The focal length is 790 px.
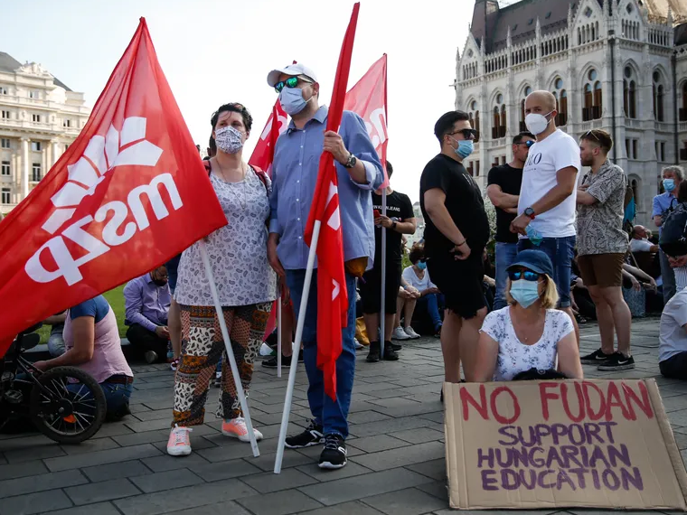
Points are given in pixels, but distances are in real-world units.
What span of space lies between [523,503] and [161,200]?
2.45m

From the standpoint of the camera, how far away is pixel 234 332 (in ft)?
16.1

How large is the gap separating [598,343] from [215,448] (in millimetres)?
5667

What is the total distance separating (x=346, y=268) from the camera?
463 centimetres

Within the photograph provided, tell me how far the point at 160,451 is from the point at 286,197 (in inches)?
66.9

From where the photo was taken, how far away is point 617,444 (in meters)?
3.74

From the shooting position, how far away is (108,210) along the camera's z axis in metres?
4.29

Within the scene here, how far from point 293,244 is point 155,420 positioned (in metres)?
1.88

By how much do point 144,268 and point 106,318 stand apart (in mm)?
1405

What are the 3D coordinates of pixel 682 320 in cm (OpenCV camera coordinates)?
(279, 51, 654)

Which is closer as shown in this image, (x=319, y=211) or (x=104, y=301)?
(x=319, y=211)

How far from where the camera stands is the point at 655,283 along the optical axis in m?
12.9

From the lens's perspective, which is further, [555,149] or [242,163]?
[555,149]

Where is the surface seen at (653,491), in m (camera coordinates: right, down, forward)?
(1.38, 1.04, 3.58)

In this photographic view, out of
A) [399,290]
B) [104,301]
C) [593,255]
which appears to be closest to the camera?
[104,301]

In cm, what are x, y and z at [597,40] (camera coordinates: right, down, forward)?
(2190, -1879, 6802)

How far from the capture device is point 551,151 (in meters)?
5.96

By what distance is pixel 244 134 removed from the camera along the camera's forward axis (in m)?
4.80

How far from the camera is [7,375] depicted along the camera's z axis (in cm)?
518

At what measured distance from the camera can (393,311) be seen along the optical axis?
864 cm

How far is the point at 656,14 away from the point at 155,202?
76859 millimetres

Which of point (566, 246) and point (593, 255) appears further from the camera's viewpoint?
point (593, 255)

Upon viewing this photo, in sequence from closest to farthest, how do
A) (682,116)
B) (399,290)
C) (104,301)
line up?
1. (104,301)
2. (399,290)
3. (682,116)
